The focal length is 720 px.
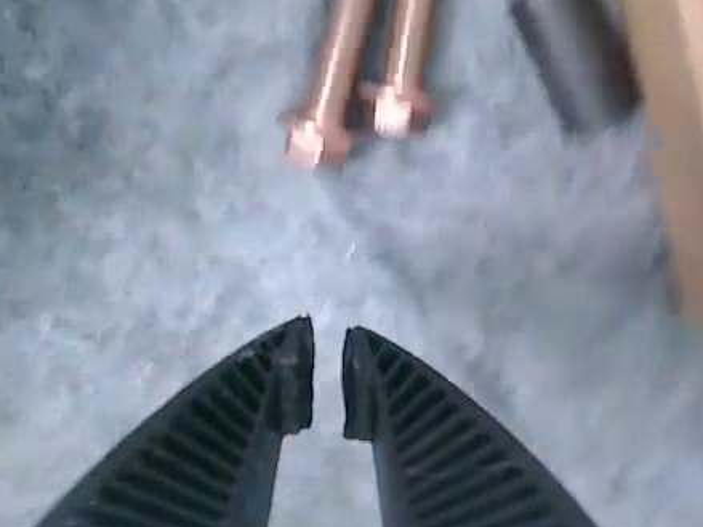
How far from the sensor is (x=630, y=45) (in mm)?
163

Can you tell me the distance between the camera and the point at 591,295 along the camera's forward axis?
0.19 m

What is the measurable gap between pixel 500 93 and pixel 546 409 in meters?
0.09

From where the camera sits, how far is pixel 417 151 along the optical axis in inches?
6.91

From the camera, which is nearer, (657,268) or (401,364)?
(401,364)

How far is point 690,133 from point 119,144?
0.13 m

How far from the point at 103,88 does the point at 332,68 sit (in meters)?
0.05

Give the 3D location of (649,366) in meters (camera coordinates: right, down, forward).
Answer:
(0.081, 0.028, 0.194)

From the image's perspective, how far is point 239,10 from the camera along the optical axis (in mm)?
167

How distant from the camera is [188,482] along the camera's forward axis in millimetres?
93

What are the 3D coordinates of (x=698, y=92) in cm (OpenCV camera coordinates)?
(6.7, -3.3, 13.4)

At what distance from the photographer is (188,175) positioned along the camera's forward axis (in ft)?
0.58

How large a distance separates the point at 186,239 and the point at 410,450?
0.10 m

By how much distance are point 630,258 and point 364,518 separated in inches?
4.00

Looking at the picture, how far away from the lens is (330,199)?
7.03 inches

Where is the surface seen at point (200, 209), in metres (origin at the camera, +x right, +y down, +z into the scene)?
(-0.037, -0.013, 0.179)

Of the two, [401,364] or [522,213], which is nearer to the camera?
[401,364]

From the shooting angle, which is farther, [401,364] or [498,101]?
[498,101]

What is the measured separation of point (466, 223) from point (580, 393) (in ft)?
0.19

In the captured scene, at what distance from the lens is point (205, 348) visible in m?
0.19

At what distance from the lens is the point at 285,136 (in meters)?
0.17
